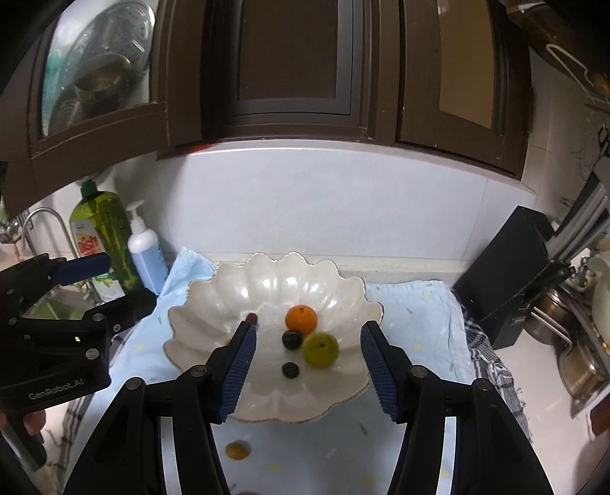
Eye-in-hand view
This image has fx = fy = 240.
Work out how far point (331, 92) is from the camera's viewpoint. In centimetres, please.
about 38.4 centimetres
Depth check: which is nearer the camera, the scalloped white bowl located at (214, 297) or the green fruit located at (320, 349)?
the green fruit
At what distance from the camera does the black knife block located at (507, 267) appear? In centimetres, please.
about 26.6 centimetres
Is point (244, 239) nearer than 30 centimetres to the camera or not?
no
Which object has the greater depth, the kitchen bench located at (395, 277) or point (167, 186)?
the kitchen bench located at (395, 277)
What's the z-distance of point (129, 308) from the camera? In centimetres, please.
about 10.4 centimetres
